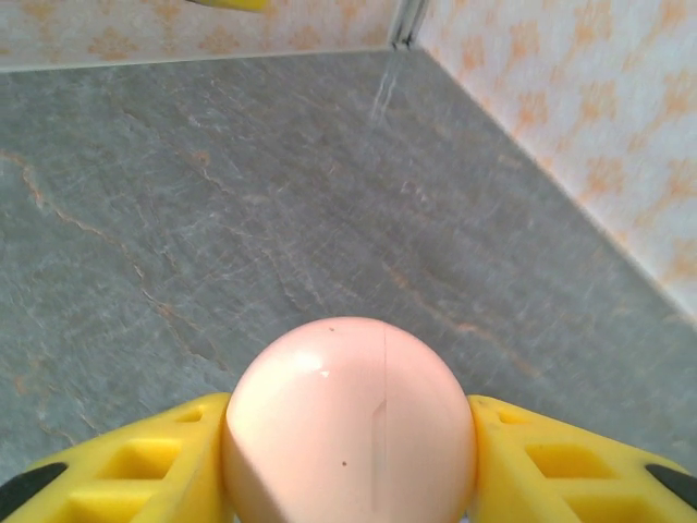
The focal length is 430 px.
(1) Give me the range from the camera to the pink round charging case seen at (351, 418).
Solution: Close to 0.075 m.
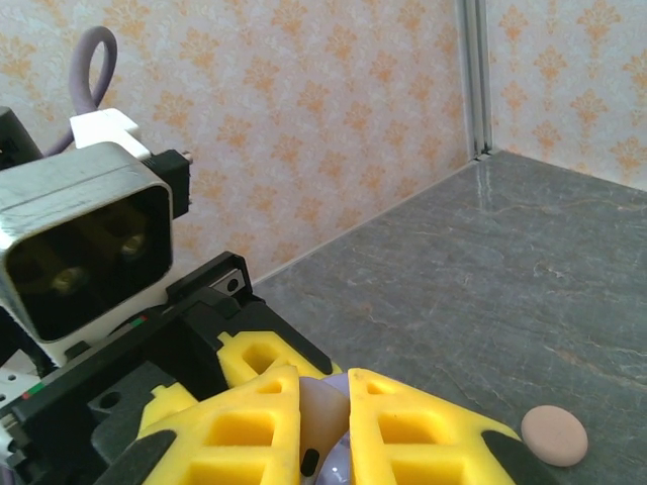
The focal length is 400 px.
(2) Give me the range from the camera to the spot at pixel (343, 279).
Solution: Close to 0.600 m.
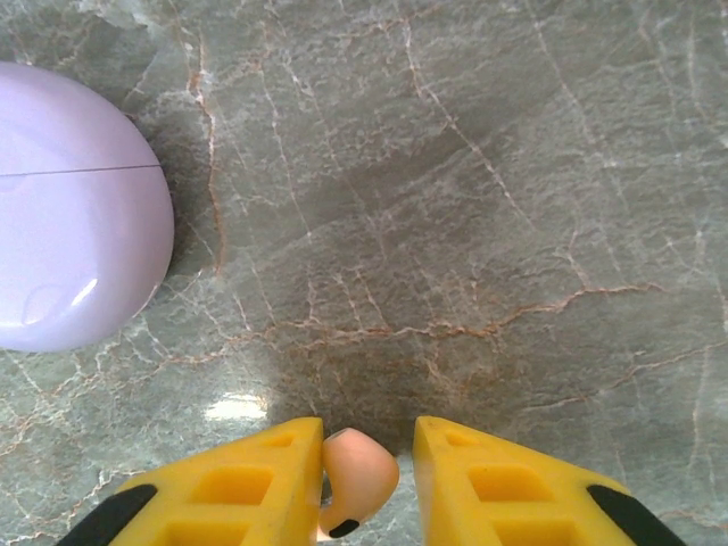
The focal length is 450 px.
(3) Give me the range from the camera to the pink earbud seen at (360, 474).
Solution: Close to 0.087 m.
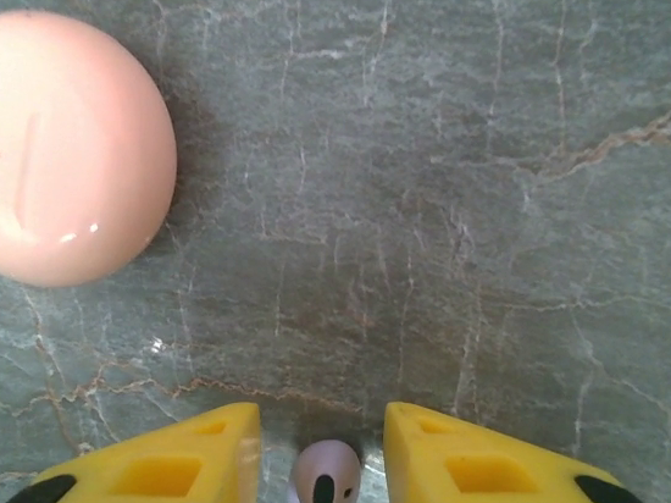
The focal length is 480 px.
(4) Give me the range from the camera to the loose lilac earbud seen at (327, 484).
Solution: Close to 0.085 m.
